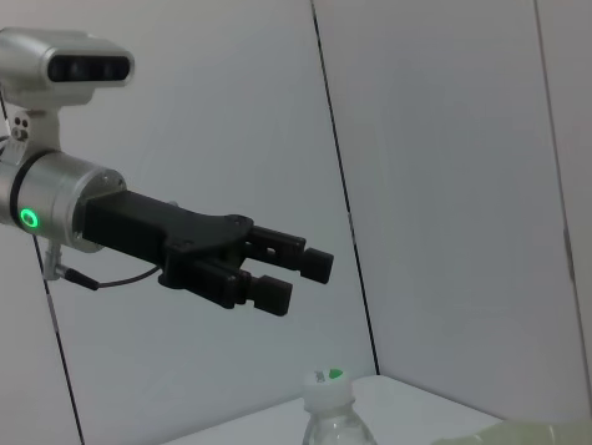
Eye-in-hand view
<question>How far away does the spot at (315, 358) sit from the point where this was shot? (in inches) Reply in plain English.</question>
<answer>About 39.8in from the camera.</answer>
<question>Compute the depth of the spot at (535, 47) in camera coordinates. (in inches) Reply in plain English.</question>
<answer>Around 25.3in.</answer>
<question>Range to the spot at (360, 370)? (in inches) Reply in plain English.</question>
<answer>It's roughly 40.8in from the lens.</answer>
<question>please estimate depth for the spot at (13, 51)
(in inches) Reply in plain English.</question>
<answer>Estimated at 17.4in.</answer>
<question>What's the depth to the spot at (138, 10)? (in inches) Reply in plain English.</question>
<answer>35.6in from the camera.</answer>
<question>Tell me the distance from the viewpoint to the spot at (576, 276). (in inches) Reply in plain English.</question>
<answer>I'd estimate 25.9in.</answer>
